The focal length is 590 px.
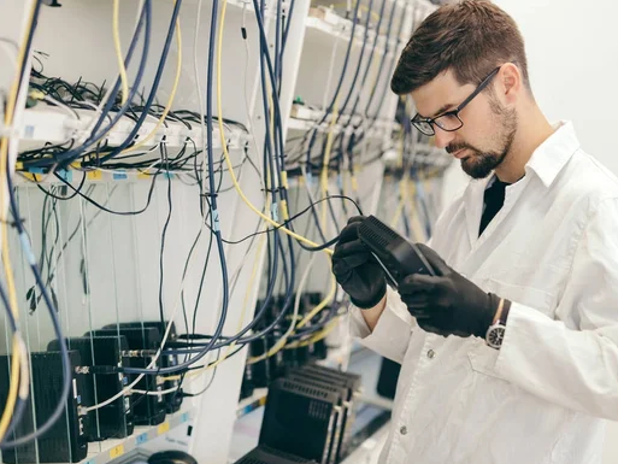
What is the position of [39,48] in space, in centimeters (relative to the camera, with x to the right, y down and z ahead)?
(-65, -44, 142)

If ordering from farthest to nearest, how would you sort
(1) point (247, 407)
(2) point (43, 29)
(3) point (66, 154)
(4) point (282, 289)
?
(4) point (282, 289) > (1) point (247, 407) > (2) point (43, 29) > (3) point (66, 154)

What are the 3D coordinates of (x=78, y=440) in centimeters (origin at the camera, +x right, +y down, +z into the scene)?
(-49, 44, 125)

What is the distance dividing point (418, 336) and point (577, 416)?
40 centimetres

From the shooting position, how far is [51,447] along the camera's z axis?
124 cm

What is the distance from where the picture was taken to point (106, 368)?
52.1 inches

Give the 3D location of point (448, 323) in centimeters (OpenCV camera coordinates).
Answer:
(27, 18, 113)

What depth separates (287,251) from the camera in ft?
7.44

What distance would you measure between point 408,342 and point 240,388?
1.77 feet

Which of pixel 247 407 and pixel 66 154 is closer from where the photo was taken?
pixel 66 154

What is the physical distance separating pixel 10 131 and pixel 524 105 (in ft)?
3.47

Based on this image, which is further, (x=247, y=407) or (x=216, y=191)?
(x=247, y=407)

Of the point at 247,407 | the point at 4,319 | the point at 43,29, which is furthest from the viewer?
the point at 247,407

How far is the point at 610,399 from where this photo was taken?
108 cm

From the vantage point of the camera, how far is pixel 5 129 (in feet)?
2.70

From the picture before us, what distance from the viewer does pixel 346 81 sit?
2.22m

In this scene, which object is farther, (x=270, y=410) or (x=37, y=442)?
(x=270, y=410)

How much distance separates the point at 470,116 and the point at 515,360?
530mm

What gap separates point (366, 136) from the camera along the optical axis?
2130 mm

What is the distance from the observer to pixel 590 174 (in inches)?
50.0

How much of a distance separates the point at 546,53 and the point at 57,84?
2.22 metres

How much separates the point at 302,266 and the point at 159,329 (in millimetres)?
936

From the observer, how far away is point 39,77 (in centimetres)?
125
